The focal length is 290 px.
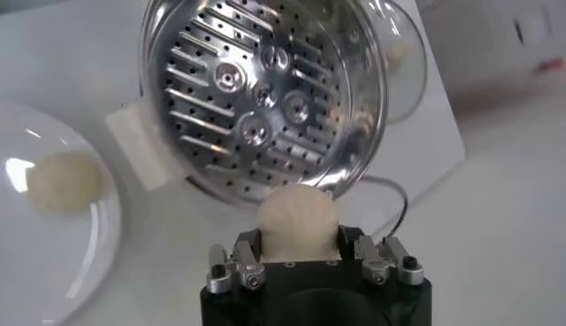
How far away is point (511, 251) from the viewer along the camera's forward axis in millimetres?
442

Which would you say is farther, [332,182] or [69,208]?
[69,208]

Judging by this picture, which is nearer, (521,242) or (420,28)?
(521,242)

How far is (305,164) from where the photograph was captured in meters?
0.41

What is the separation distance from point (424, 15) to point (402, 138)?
0.59m

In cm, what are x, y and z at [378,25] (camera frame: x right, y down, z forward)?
(21.2, -32.3, 65.5)

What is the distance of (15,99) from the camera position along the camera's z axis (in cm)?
38.2

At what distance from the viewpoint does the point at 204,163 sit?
35.3 centimetres

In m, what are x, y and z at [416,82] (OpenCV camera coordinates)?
(0.320, -0.208, 0.705)

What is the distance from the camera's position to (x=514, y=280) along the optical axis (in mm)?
396

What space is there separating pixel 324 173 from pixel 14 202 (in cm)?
41.6

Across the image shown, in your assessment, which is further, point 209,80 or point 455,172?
point 455,172

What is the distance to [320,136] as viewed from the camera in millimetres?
425

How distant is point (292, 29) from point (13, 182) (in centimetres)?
42.6

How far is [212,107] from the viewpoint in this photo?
35.6cm

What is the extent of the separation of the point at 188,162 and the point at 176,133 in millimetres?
68

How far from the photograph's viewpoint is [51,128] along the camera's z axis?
384mm

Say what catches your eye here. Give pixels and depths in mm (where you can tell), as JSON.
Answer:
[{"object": "baozi", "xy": [296, 223]}, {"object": "empty perforated steamer basket", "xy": [262, 93], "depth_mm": 384}]
